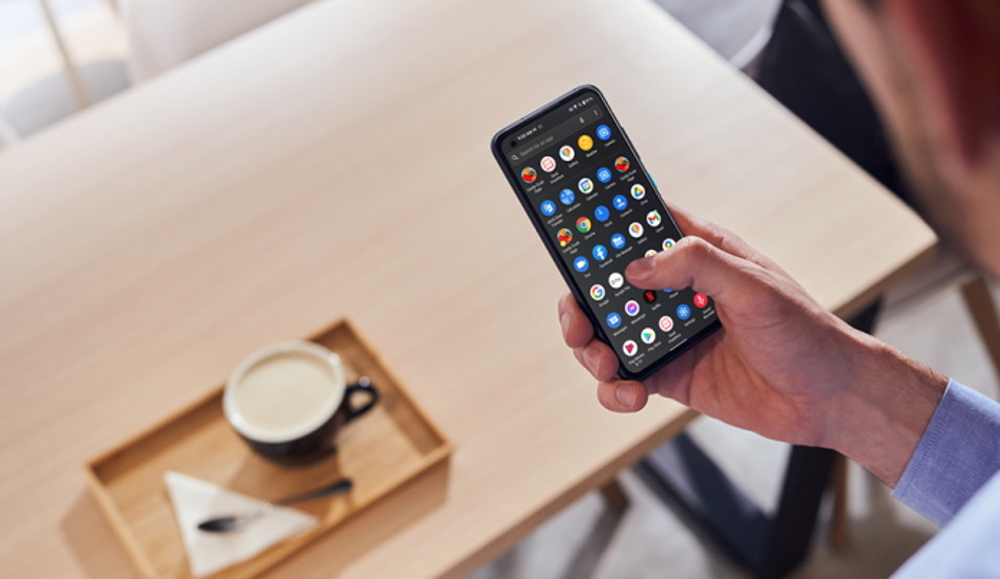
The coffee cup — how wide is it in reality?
93 millimeters
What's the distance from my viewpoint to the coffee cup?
1209 millimeters
